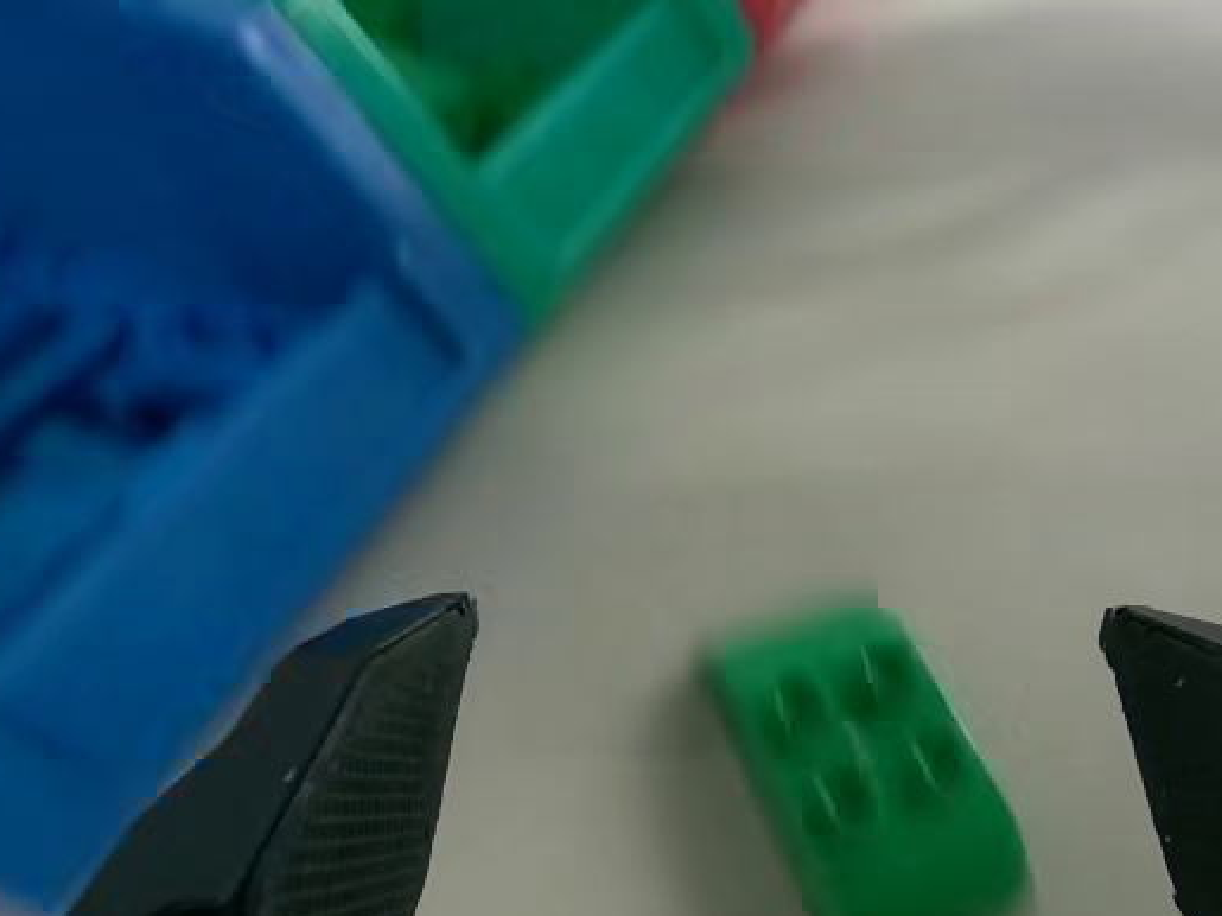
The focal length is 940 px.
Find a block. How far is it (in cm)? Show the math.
Pixel: (869, 784)
Endpoints: (769, 823), (963, 730)
Apparent size = √((963 − 769)² + (823 − 730)²) = 215 px
True size ≈ 3.4 cm
Distance from the camera = focal length × true size ÷ apparent size = 940 × 3.4 ÷ 215 = 14.9 cm
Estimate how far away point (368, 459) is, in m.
0.152
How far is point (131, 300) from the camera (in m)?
0.202
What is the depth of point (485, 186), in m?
0.174
